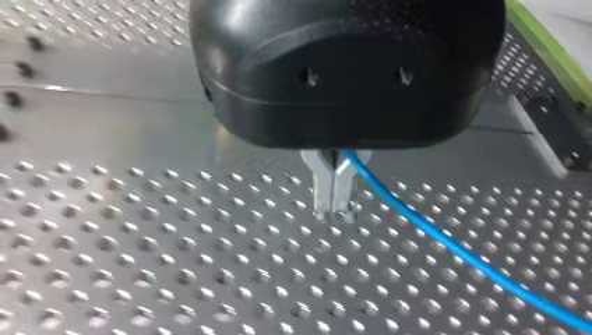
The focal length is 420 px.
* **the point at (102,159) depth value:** 26.1 cm
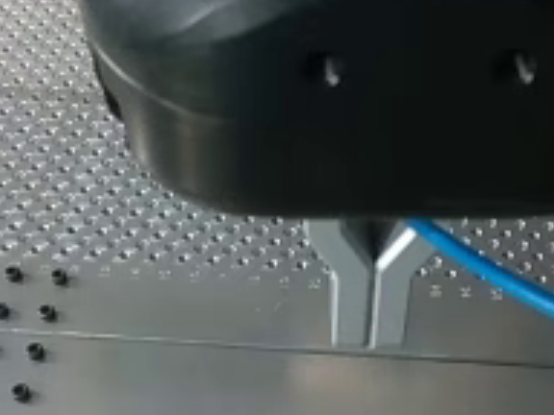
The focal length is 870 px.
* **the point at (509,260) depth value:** 59.0 cm
